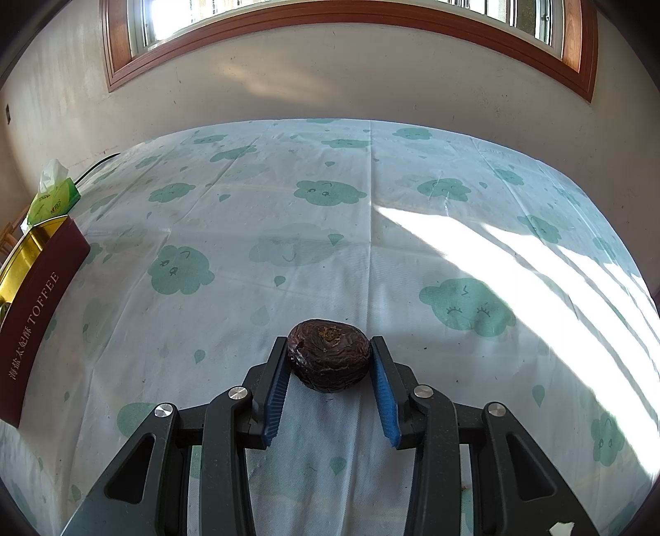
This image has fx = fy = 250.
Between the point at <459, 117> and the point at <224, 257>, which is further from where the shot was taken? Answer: point at <459, 117>
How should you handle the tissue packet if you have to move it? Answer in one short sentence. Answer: Grip it gently by its sides so that you don't crush it or pull out the tissue.
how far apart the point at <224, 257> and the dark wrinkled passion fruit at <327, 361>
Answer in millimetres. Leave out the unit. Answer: 116
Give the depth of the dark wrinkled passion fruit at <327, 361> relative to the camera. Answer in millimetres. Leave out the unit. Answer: 99
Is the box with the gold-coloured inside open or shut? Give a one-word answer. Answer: Open
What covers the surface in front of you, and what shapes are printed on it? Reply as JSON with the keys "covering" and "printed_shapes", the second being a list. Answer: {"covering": "tablecloth", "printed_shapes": ["clouds", "drops"]}
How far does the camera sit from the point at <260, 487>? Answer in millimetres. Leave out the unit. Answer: 83
